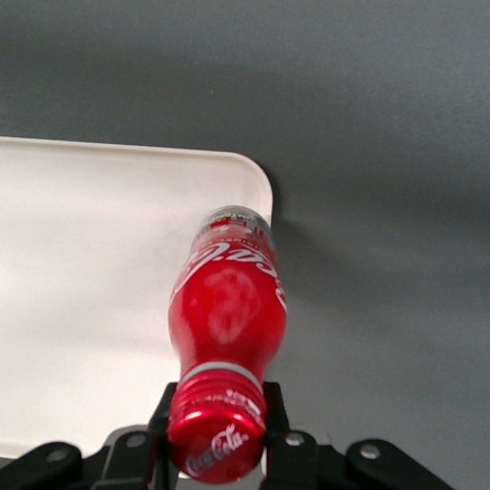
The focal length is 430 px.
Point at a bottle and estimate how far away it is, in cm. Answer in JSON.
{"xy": [229, 309], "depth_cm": 15.4}
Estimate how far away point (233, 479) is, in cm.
11.7
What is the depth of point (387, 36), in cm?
30.9
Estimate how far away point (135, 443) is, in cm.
10.7
